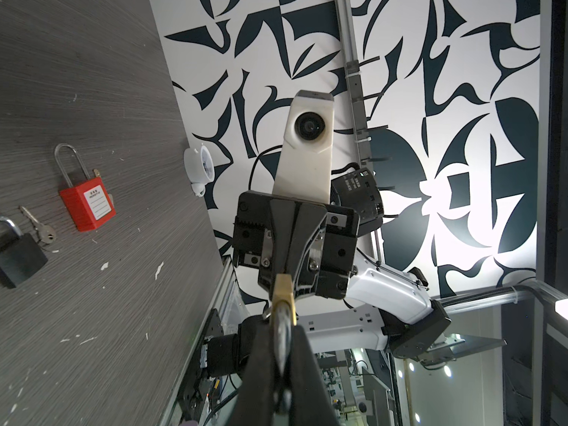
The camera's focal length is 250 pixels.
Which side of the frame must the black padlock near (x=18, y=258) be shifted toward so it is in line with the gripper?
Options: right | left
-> right
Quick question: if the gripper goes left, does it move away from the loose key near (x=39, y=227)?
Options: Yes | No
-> No
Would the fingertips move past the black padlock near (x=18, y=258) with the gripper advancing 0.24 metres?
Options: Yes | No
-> Yes
